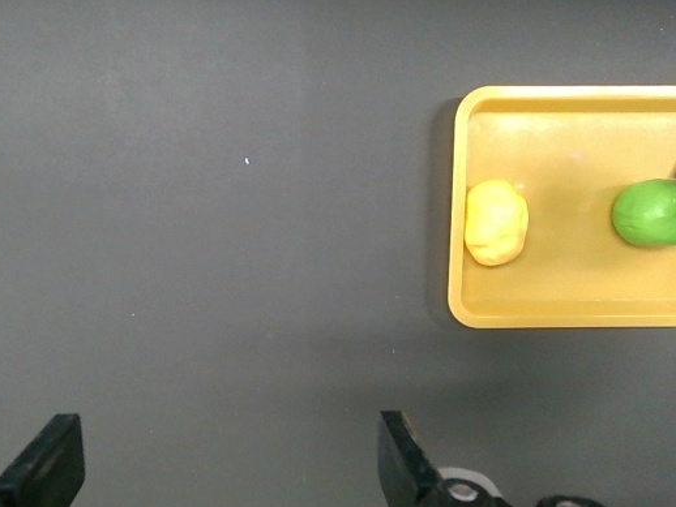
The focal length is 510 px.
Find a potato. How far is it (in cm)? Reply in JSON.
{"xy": [493, 224], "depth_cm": 53.6}
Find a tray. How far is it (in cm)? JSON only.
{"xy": [572, 308], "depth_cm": 57.8}
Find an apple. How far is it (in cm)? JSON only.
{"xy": [645, 213], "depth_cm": 52.9}
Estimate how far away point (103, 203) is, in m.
0.571
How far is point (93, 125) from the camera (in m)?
0.561
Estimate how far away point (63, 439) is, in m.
0.136
